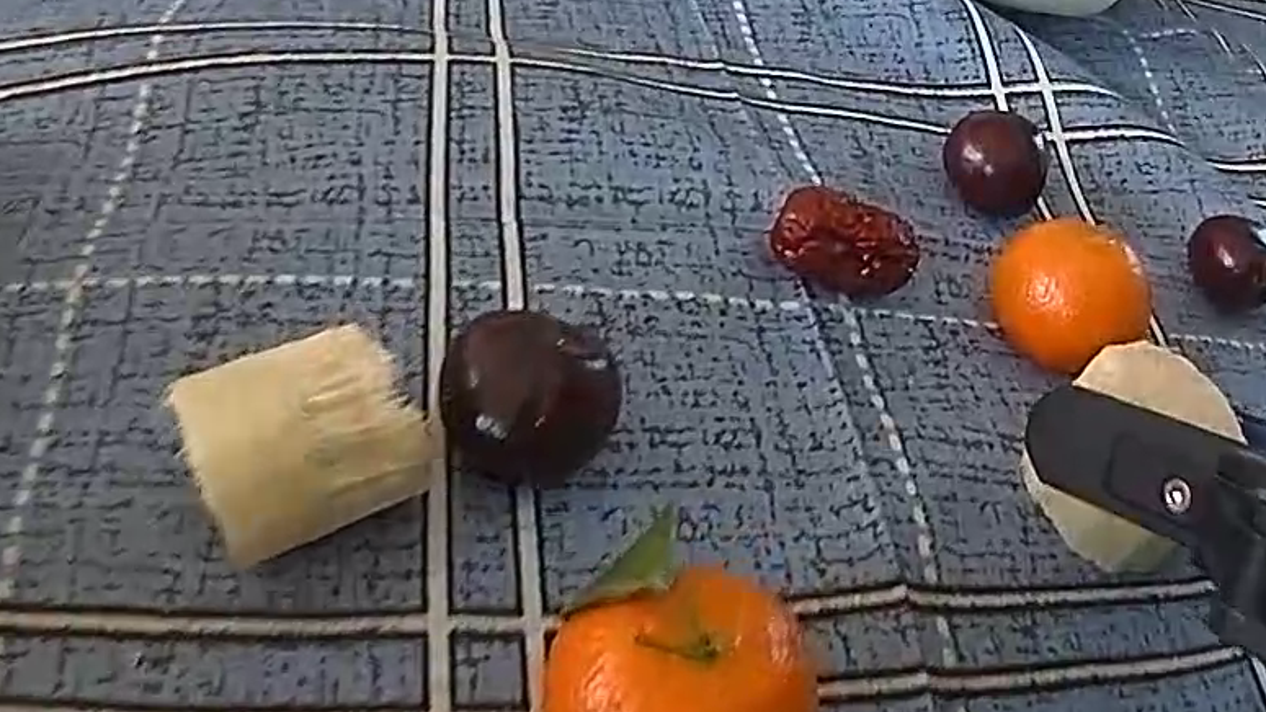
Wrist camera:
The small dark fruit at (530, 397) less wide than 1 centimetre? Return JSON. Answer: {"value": false}
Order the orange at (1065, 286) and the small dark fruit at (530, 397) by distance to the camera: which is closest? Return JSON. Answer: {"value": "small dark fruit"}
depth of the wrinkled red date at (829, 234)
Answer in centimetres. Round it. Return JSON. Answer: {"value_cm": 19}
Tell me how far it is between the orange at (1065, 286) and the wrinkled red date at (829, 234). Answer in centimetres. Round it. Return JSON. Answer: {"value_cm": 5}
